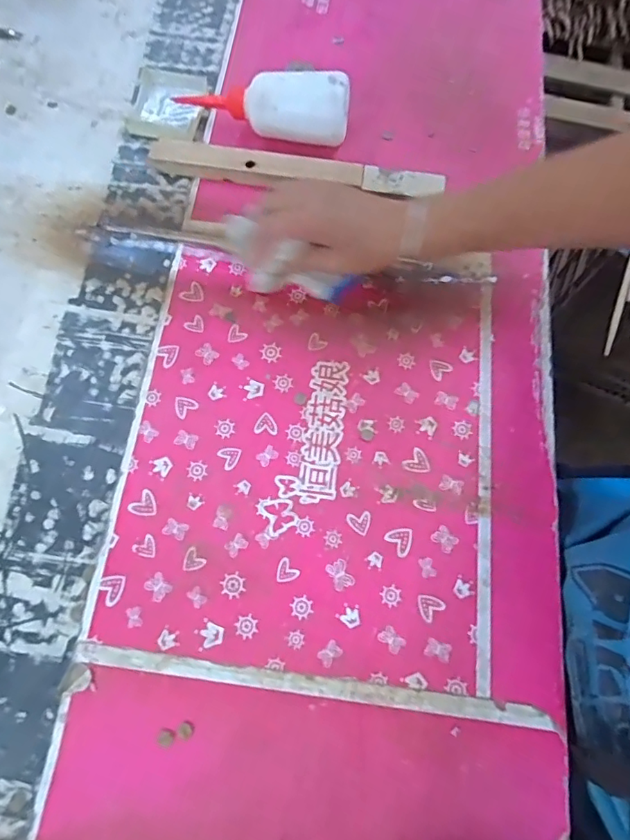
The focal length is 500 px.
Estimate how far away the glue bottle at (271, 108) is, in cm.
51.3
